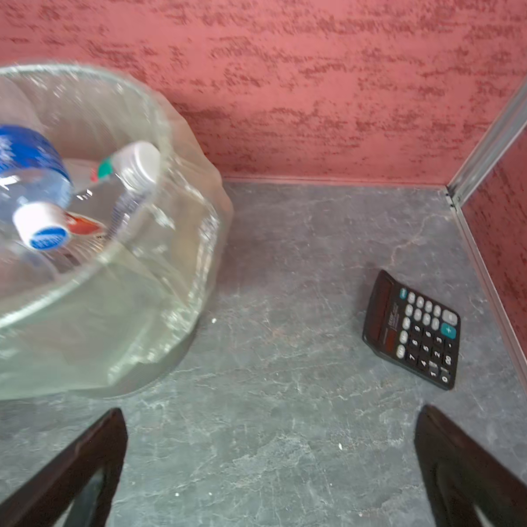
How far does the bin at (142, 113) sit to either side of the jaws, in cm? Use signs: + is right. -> -11.9
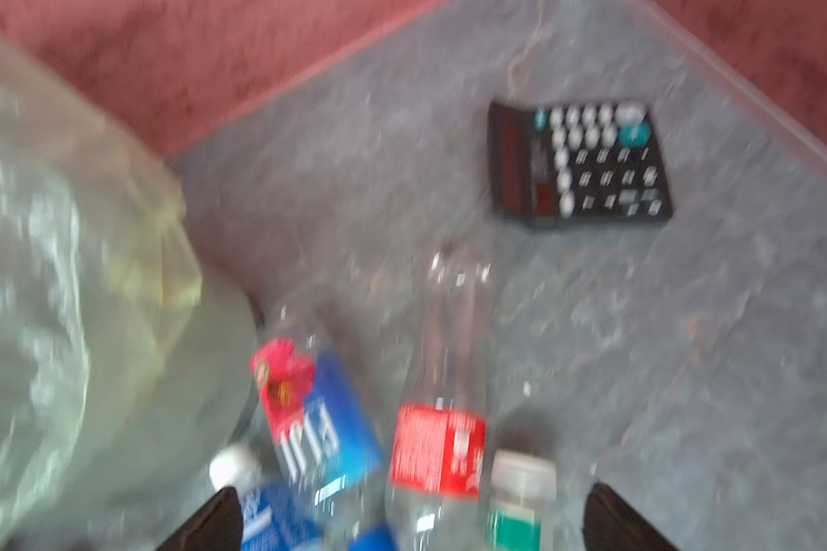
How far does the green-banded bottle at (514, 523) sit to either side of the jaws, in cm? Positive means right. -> +6.2
